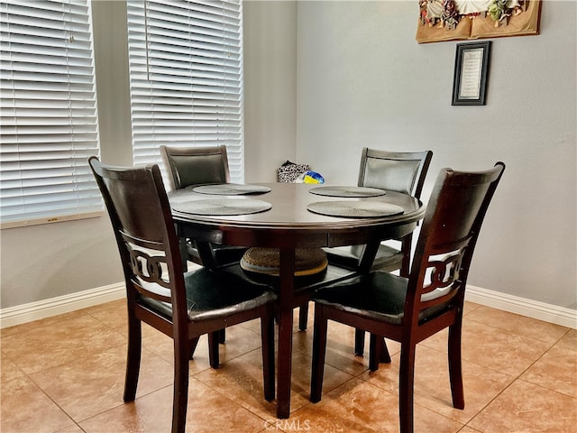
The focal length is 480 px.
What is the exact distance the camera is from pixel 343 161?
12.3 ft

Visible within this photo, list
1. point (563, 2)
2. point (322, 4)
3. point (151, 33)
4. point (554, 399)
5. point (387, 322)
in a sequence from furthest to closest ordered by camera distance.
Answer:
point (322, 4) → point (151, 33) → point (563, 2) → point (554, 399) → point (387, 322)

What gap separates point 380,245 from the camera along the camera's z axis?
2518 millimetres

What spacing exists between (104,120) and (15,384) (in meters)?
1.55

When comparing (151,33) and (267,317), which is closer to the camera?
(267,317)

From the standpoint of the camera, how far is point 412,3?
317cm

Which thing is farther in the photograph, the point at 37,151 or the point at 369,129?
the point at 369,129

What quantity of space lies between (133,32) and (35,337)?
1.88 meters

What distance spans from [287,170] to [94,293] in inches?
67.8

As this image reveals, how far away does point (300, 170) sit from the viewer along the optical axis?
387 centimetres

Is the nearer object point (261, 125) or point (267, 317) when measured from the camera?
point (267, 317)

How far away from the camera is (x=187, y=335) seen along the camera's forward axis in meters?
1.63

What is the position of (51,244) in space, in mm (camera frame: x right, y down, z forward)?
(-1379, 160, 2793)

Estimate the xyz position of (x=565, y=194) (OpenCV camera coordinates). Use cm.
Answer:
(156, -12, 271)

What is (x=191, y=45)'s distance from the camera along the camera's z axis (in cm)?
327

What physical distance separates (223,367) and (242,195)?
0.81 metres

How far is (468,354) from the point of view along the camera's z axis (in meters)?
2.43

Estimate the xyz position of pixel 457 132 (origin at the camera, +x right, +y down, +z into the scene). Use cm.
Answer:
(109, -54, 308)

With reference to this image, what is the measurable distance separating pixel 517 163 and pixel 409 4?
127 centimetres

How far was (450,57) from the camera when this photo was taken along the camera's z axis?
3041 millimetres

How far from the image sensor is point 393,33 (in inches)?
130

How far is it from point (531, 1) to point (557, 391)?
203 cm

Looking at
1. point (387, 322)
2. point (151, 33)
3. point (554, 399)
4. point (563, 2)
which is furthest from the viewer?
point (151, 33)
